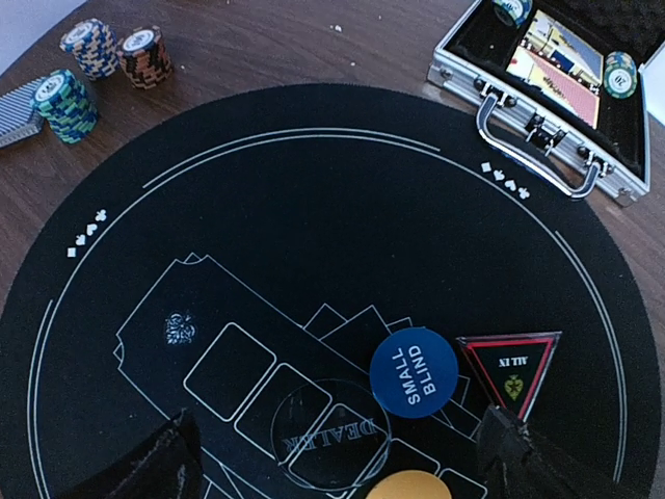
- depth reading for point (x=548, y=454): 0.060 m
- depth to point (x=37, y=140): 0.223 m
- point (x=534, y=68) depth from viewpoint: 0.245 m
